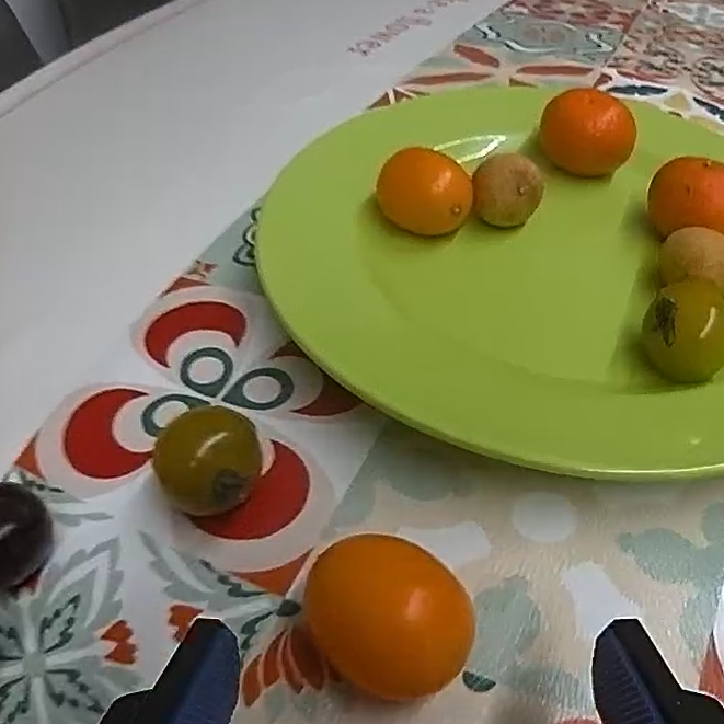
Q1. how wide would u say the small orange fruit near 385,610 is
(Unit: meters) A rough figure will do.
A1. 0.04m

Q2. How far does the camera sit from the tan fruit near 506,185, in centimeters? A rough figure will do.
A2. 22cm

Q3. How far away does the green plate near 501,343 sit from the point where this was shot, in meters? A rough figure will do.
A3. 0.20m

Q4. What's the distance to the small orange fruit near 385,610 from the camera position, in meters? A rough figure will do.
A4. 0.13m

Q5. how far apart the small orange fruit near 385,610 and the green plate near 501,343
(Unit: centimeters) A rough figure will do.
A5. 10cm

